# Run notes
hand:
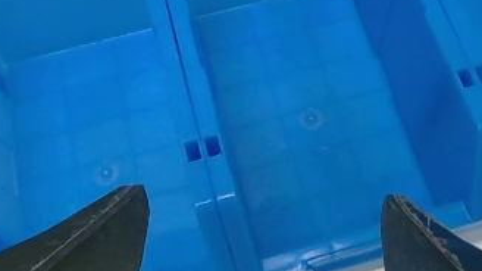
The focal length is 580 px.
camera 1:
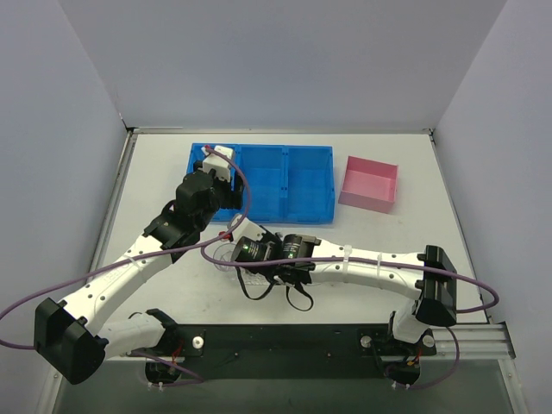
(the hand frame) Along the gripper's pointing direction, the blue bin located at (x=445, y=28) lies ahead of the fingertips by 17 centimeters.
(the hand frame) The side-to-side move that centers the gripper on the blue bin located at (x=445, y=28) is 10 centimeters right.
